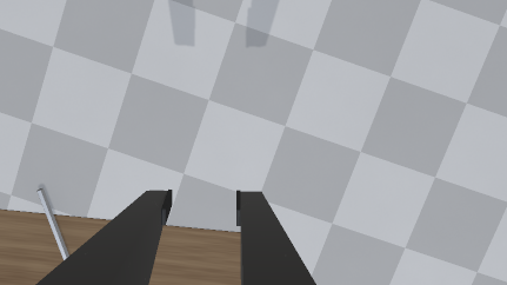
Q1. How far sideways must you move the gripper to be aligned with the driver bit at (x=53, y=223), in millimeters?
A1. left 72mm

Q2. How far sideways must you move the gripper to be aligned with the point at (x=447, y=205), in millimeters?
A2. right 104mm

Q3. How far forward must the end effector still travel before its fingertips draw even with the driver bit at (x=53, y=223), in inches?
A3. 2.4in

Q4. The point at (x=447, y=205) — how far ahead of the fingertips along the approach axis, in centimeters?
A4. 6.3cm

